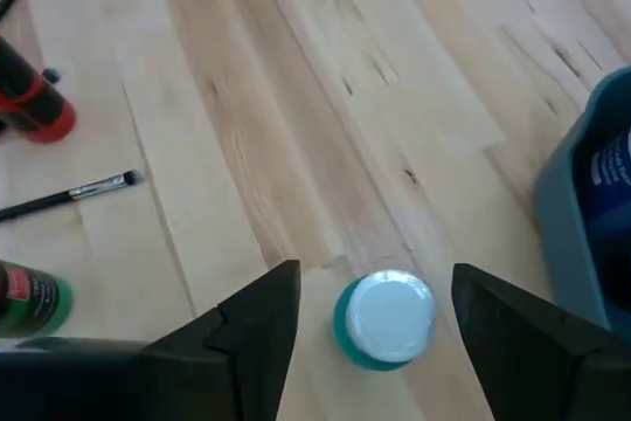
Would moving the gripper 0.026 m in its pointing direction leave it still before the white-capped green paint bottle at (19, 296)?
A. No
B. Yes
B
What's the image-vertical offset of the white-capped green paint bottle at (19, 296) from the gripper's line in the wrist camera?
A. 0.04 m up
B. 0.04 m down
B
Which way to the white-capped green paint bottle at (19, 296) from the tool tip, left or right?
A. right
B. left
B
